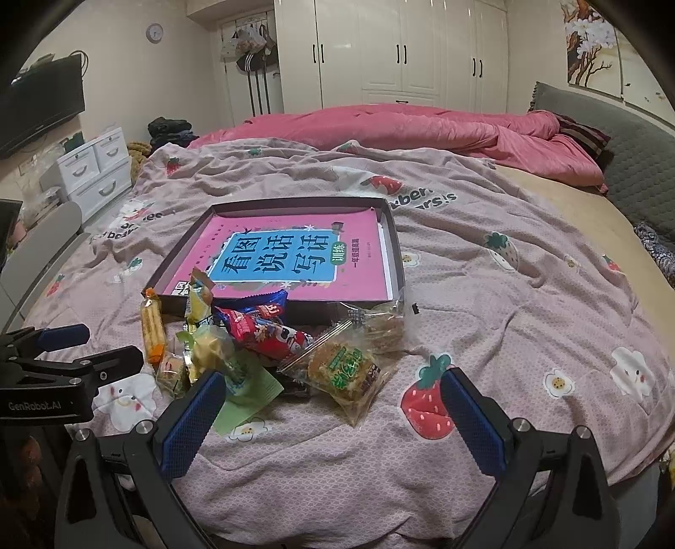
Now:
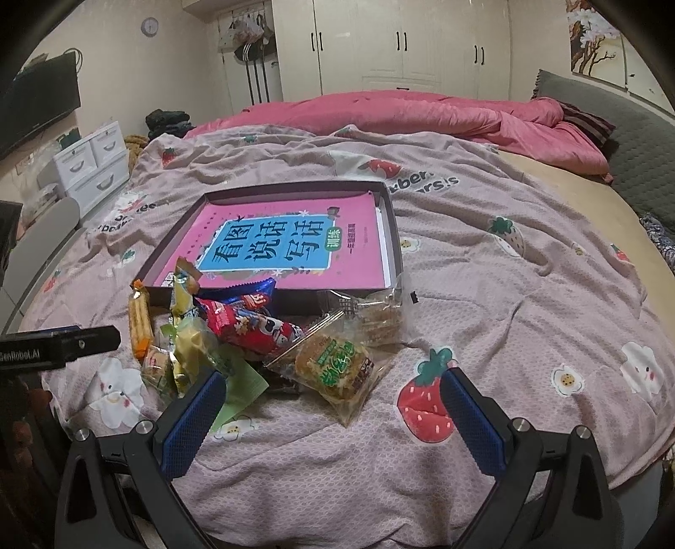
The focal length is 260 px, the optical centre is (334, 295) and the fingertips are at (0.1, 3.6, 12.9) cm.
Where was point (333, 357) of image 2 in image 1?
[343, 363]
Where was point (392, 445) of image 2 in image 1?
[397, 442]
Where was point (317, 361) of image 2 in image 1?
[328, 366]
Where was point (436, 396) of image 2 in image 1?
[436, 398]
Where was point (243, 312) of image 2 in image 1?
[261, 321]
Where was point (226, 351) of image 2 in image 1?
[243, 357]
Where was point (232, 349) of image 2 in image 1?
[249, 355]
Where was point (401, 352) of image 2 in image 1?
[404, 359]
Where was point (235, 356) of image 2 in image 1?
[251, 362]
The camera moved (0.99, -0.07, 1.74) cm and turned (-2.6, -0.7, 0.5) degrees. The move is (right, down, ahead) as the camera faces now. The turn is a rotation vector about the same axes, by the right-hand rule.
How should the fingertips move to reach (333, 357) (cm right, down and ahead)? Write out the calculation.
Same point in image 1: (343, 363)
Lens distortion: small
Corrected for the turn = (343, 363) rotated by (2.6, 0.7, -0.5) degrees = (347, 350)
Shift in x = 347 - 333 = 14 px
Pixels from centre = 347 - 334 = 13 px
Depth = (focal length · move right - pixels from centre · move ahead) / shift = (260 · 0.99 - 13 · 1.74) / 14 = (257.4 - 22.62) / 14 = 234.78 / 14 = 16.8 cm
Right of the camera = (x - centre x) · depth / focal length = (333 - 334) · 16.8 / 260 = -0.1 cm
Down from the camera = (y - centre y) · depth / focal length = (357 - 295) · 16.8 / 260 = 4.0 cm
From the fingertips = (right, down, depth) - fingertips = (-0.1, 4.0, 16.8) - (0.1, 3.6, 12.9) = (-0.2, 0.4, 3.9) cm
Would the fingertips close on that exact spot? no
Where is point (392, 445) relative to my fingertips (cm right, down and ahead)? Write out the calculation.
Same point in image 1: (397, 442)
Lens distortion: noticeable, but triangulation still works here
Corrected for the turn = (397, 442) rotated by (2.6, 0.7, -0.5) degrees = (400, 427)
Shift in y = 427 - 445 = -18 px
Pixels from centre = 427 - 295 = 132 px
Depth = (focal length · move down - pixels from centre · move ahead) / shift = (260 · (-0.07) - 132 · 1.74) / (-18) = (-18.2 - 229.68) / (-18) = -247.88 / (-18) = 13.8 cm
Right of the camera ≈ 3.6 cm
Down from the camera ≈ 9.2 cm
From the fingertips = (right, down, depth) - fingertips = (3.6, 9.2, 13.8) - (0.1, 3.6, 12.9) = (3.5, 5.6, 0.9) cm
Would the fingertips close on that exact spot? no
